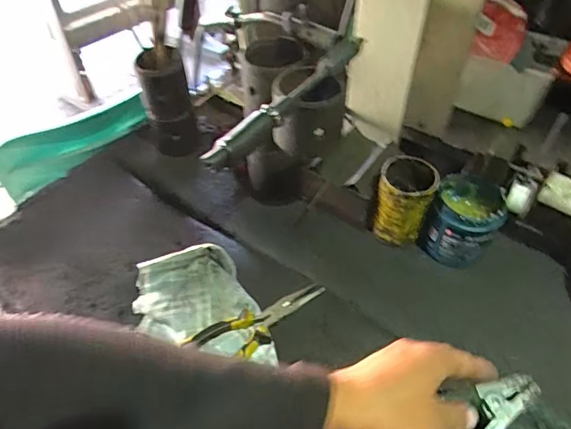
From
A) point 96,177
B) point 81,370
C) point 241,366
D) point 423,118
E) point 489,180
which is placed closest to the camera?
point 81,370

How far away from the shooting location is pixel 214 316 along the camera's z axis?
57.7cm

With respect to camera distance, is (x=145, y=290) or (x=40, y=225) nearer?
(x=145, y=290)

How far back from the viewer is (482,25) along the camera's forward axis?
2406mm

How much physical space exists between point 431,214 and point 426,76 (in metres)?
0.594

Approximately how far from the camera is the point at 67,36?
2.523 meters

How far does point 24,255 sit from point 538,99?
2.480 metres

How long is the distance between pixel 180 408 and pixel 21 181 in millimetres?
712

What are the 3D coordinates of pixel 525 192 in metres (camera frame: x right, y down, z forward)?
(0.322, -0.029, 0.593)

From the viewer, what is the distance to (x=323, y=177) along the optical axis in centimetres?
62.9

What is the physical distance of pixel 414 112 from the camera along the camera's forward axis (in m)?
1.163

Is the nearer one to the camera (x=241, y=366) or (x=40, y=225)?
(x=241, y=366)

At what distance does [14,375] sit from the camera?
0.267 meters

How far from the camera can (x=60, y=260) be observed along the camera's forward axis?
0.659 m

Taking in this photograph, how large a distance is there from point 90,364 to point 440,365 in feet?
0.869

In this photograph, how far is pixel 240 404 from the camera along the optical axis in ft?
1.049

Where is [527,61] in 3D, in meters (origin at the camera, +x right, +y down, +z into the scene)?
(1.083, -0.682, 1.976)

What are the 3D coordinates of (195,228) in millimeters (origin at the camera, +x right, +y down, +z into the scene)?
(-141, 21, 695)

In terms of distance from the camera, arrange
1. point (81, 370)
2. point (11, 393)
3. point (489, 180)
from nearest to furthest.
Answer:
point (11, 393) → point (81, 370) → point (489, 180)

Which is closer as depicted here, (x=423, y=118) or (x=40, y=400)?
(x=40, y=400)

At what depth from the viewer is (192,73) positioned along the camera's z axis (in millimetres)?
903

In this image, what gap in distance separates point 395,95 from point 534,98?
1830 mm

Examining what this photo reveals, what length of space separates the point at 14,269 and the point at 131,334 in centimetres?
42.8
